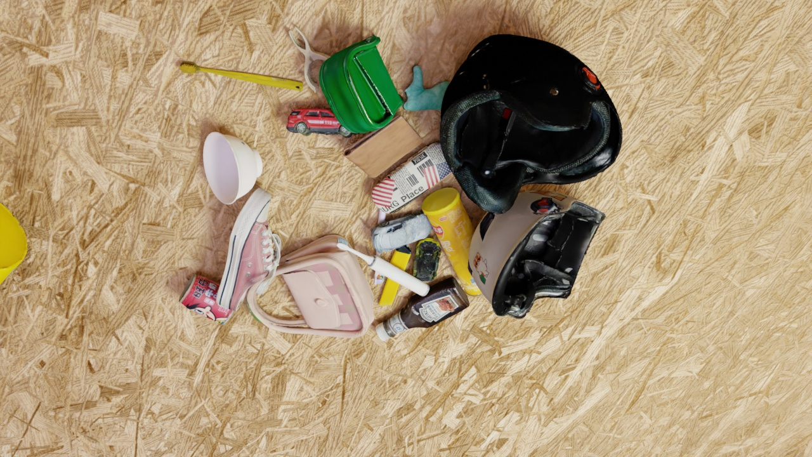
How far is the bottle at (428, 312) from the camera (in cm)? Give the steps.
Opposite edges: (376, 333), (463, 289)
Physical size across the view: about 19.6 cm
Size in pixels = sqrt((463 - 376)^2 + (333 - 289)^2) = 97 px
Focal length: about 580 px
Depth = focal length * physical size / size in pixels = 580 * 19.6 / 97 = 117.2 cm
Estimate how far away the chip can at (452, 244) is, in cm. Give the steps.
Opposite edges: (430, 193), (480, 293)
Physical size across the view: about 20.8 cm
Size in pixels = sqrt((480 - 430)^2 + (293 - 193)^2) = 112 px
Depth = focal length * physical size / size in pixels = 580 * 20.8 / 112 = 107.7 cm
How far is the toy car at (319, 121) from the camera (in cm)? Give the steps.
Opposite edges: (286, 129), (352, 132)
Physical size across the view: about 10.7 cm
Size in pixels = sqrt((352 - 286)^2 + (132 - 129)^2) = 66 px
Depth = focal length * physical size / size in pixels = 580 * 10.7 / 66 = 94.0 cm
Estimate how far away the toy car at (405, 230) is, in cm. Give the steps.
Opposite edges: (371, 242), (430, 223)
Physical size across the view: about 11.3 cm
Size in pixels = sqrt((430 - 371)^2 + (242 - 223)^2) = 62 px
Depth = focal length * physical size / size in pixels = 580 * 11.3 / 62 = 105.7 cm
